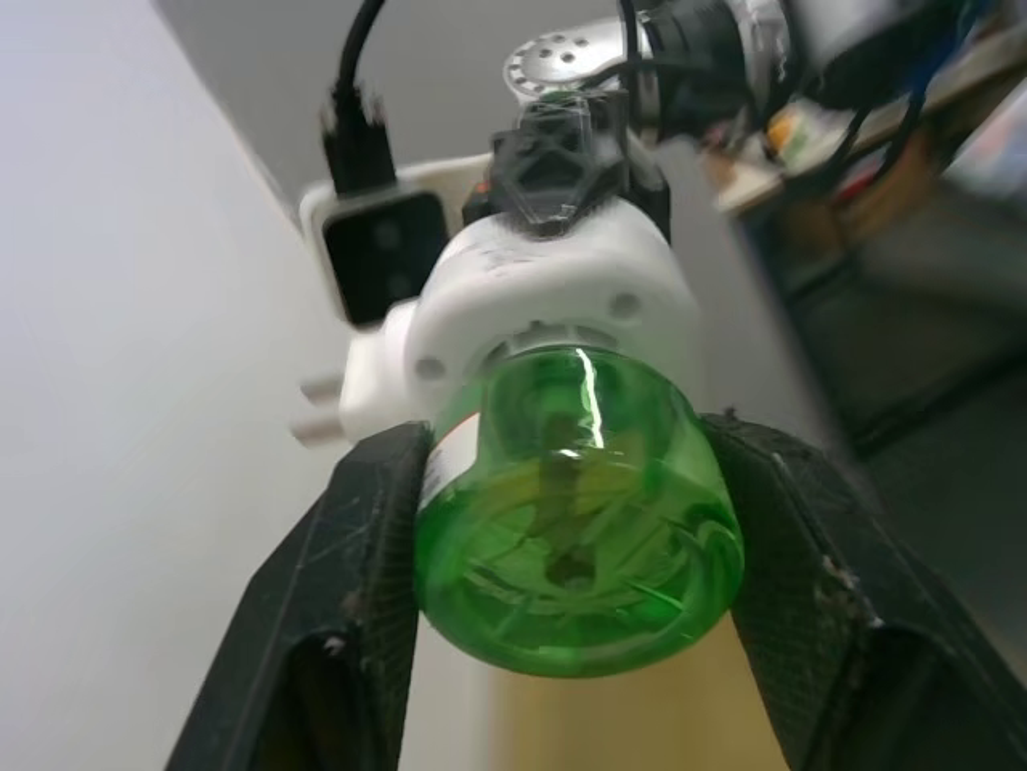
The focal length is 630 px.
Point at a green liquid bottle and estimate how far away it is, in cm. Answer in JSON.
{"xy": [580, 538], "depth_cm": 7.9}
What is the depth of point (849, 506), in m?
0.067
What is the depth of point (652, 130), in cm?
28.3
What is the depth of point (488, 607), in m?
0.083
